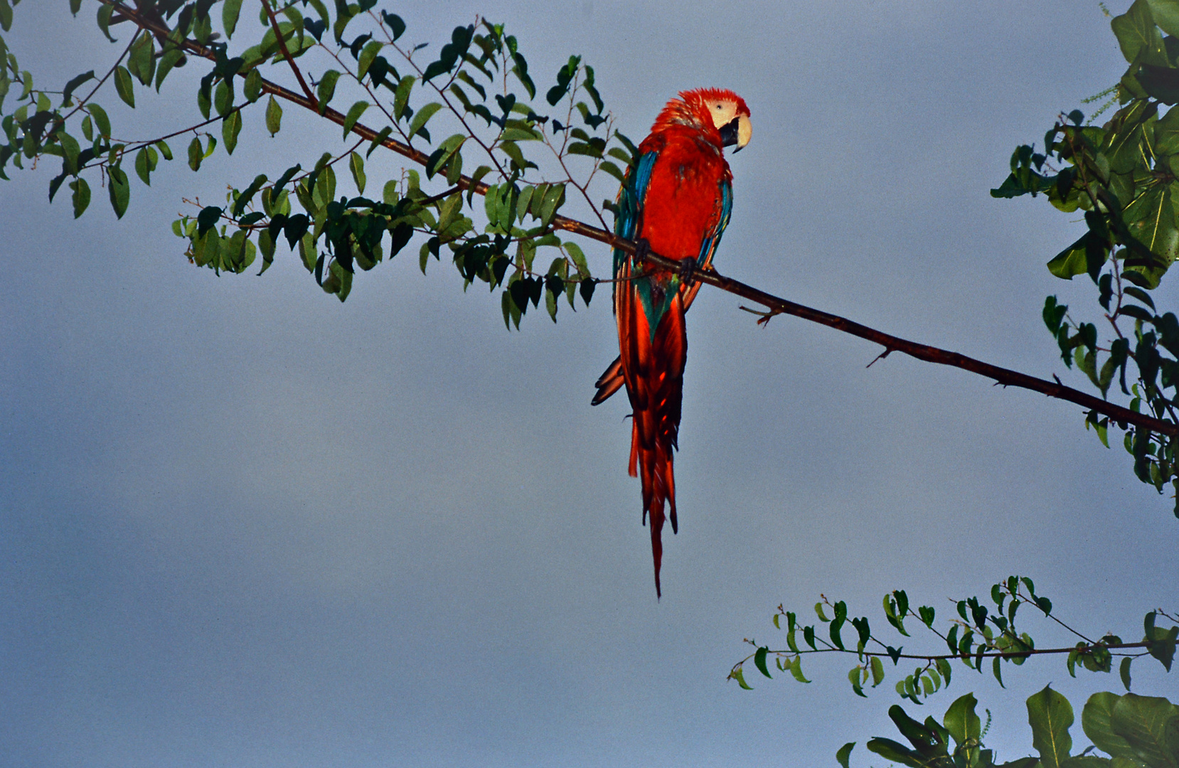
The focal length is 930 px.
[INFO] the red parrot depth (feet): 5
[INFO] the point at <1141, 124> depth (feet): 4
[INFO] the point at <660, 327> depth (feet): 5
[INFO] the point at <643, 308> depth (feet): 5
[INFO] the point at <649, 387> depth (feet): 4
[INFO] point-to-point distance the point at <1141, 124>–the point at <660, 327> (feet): 2
